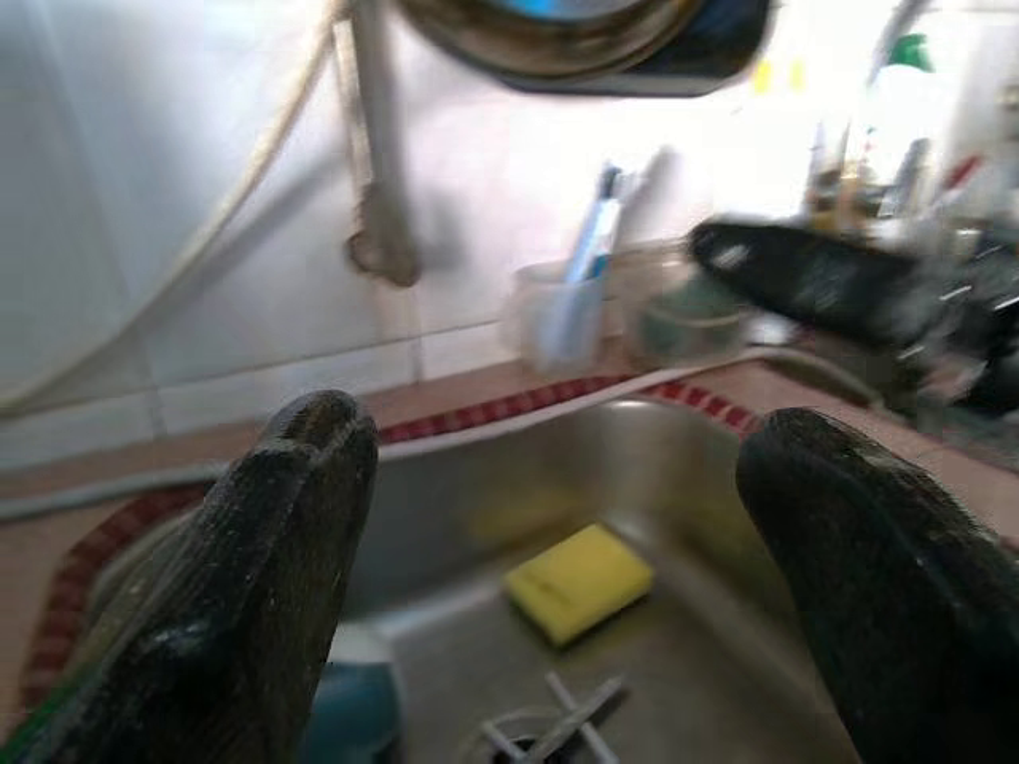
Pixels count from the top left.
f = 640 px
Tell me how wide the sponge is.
~0.070 m.
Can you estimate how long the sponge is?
~0.099 m.
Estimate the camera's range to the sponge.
~0.484 m.
